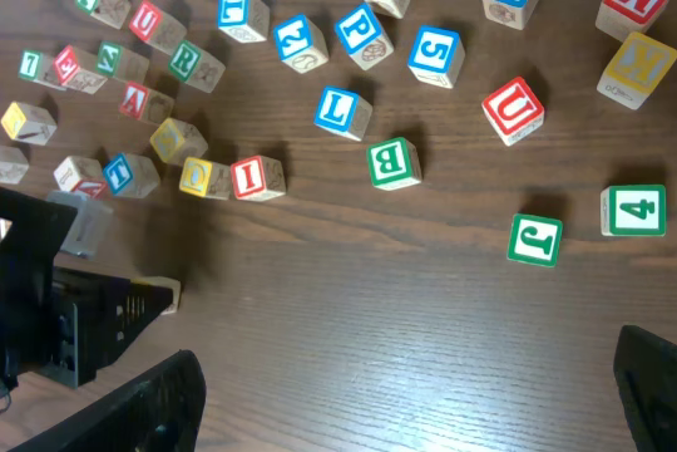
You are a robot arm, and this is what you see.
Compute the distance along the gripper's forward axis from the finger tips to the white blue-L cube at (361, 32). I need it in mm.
Something like 261 millimetres.
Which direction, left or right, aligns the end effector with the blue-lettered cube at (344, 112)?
Should be left.
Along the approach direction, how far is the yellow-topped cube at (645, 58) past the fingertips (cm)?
The yellow-topped cube at (645, 58) is 19.0 centimetres ahead.
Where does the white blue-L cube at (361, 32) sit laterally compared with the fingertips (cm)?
Maybe 2.6 centimetres to the left.
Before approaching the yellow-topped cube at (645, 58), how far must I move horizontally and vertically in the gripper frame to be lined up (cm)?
Aligning the claw with the yellow-topped cube at (645, 58) in the tool frame takes 14.9 centimetres to the right and 6.1 centimetres up.
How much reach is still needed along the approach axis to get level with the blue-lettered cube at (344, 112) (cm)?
Estimated 23.9 centimetres.
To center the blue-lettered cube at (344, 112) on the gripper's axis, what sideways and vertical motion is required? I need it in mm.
It's 39 millimetres to the left and 21 millimetres up.
